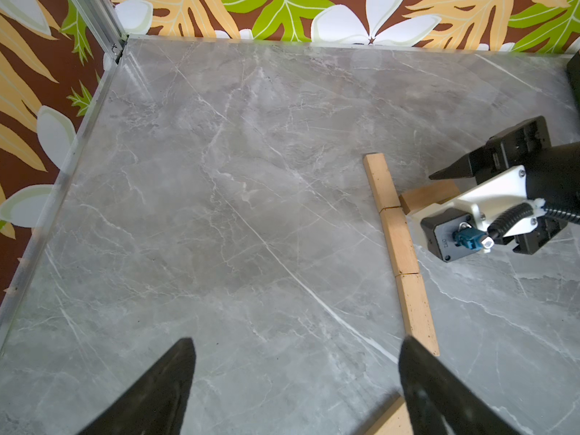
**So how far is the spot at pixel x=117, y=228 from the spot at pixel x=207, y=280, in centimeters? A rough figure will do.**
13cm.

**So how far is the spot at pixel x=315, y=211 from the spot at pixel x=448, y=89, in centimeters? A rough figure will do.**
31cm.

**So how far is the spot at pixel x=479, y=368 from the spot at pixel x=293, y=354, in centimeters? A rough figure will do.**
19cm.

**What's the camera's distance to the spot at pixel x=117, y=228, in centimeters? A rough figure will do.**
29cm.

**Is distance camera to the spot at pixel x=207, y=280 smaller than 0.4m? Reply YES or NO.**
YES.

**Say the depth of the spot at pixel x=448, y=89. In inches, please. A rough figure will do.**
16in.

